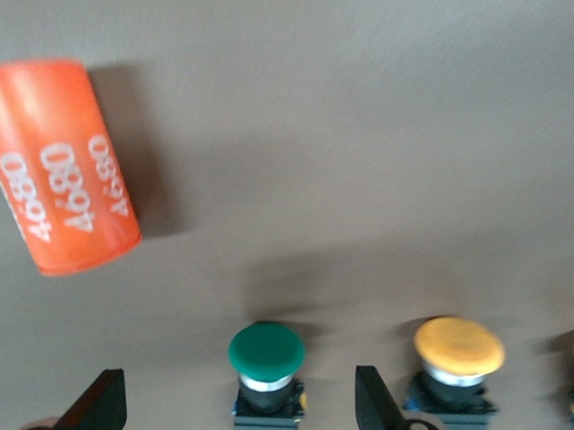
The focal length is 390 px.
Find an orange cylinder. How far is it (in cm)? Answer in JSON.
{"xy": [34, 114], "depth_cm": 14.7}
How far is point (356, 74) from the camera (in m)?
0.168
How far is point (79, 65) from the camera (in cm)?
16.0
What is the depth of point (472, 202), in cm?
18.4
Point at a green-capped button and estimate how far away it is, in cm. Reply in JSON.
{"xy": [267, 350], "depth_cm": 19.6}
